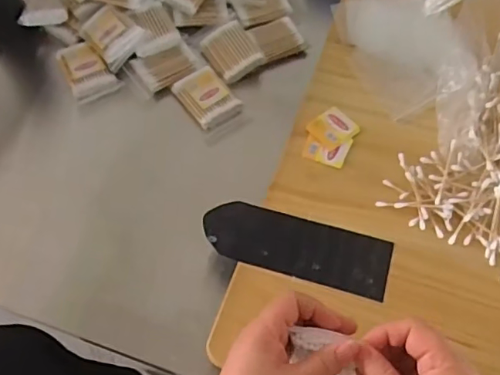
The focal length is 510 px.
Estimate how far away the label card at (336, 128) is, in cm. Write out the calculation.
Edges: (317, 141), (347, 116)
Real span ≈ 4.3 cm
Apparent span = √((347 - 317)² + (141 - 116)²) = 39 px
Depth = focal length × real span / apparent span = 510 × 4.3 / 39 = 56.2 cm
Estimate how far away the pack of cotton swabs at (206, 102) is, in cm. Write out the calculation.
Edges: (189, 74), (227, 120)
Real span ≈ 7.3 cm
Apparent span = √((227 - 189)² + (120 - 74)²) = 60 px
Depth = focal length × real span / apparent span = 510 × 7.3 / 60 = 62.0 cm
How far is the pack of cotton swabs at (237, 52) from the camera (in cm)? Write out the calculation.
Edges: (215, 28), (246, 74)
Real span ≈ 7.0 cm
Apparent span = √((246 - 215)² + (74 - 28)²) = 55 px
Depth = focal length × real span / apparent span = 510 × 7.0 / 55 = 64.9 cm
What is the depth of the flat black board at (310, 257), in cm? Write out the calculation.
Edges: (202, 219), (388, 272)
Real span ≈ 18.7 cm
Apparent span = √((388 - 202)² + (272 - 219)²) = 193 px
Depth = focal length × real span / apparent span = 510 × 18.7 / 193 = 49.4 cm
